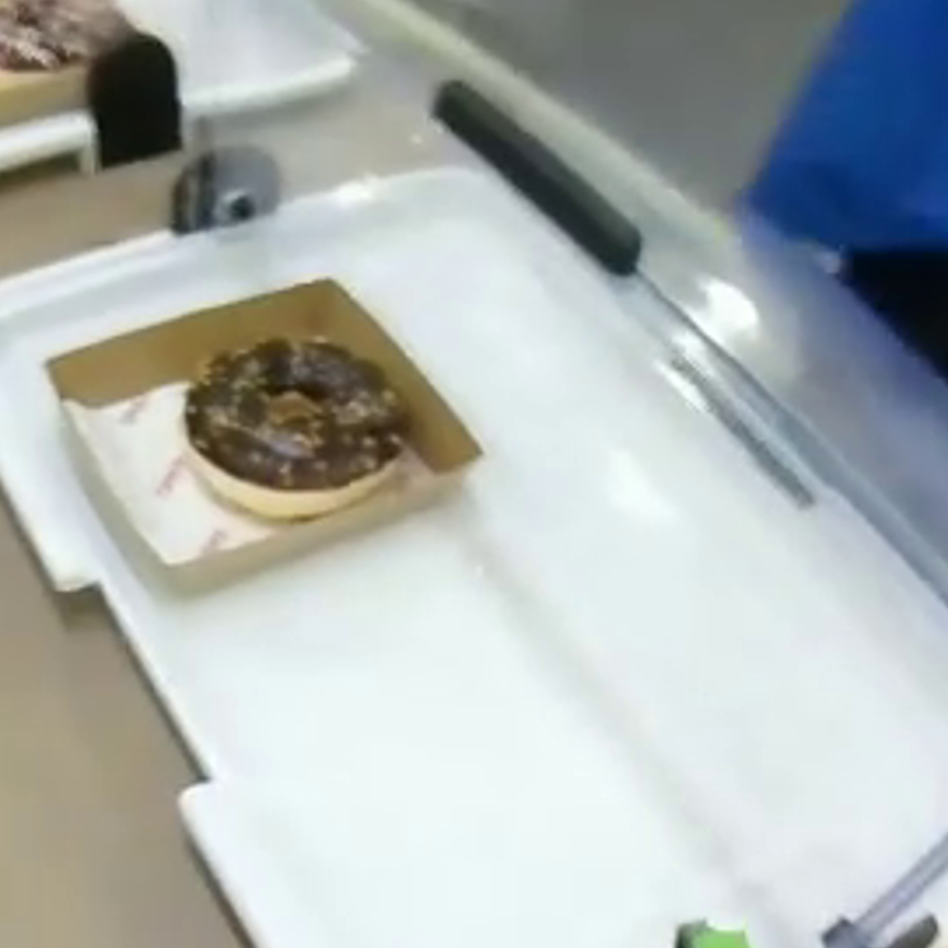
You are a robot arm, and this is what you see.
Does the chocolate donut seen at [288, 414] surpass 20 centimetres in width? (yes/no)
No

